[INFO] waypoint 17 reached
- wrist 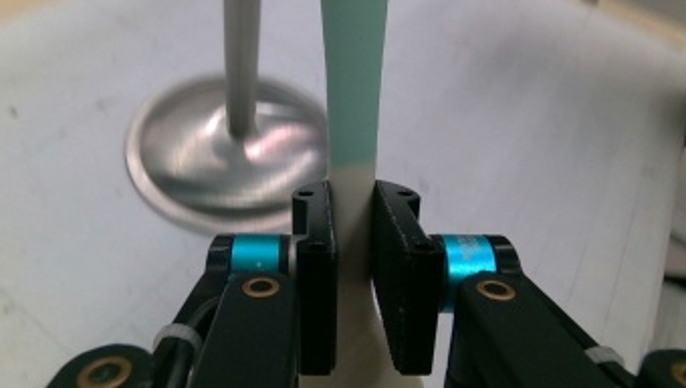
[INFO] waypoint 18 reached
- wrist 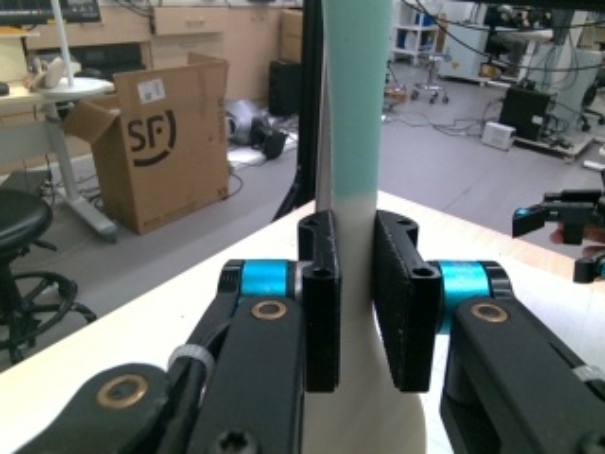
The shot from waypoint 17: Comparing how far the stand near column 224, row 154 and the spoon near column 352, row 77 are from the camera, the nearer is the spoon.
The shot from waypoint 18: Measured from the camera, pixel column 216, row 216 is 76.1 in away.
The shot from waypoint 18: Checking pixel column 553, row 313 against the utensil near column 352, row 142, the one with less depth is the utensil near column 352, row 142.
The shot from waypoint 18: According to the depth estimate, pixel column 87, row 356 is 17.2 in from the camera.
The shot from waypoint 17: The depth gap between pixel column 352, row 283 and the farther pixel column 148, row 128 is 7.3 in.
